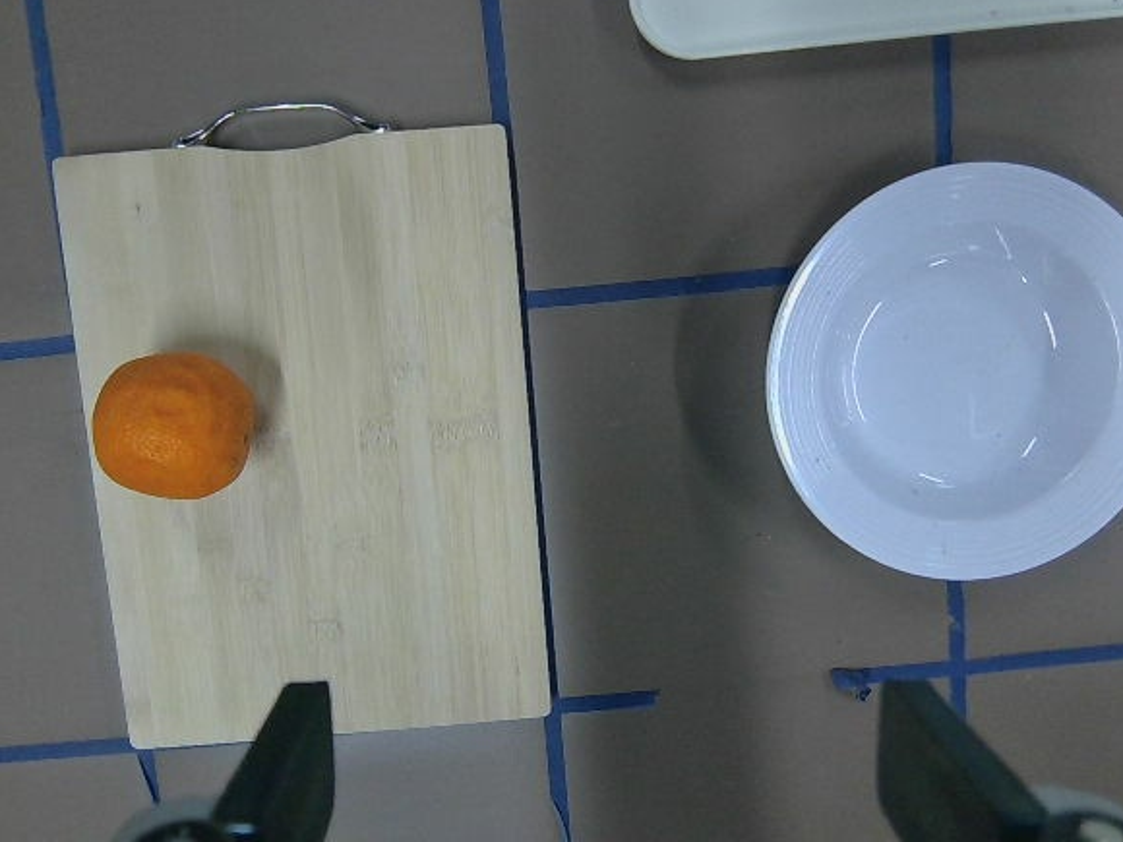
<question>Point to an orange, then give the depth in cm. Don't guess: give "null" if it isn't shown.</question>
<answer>(177, 426), 42.3 centimeters</answer>
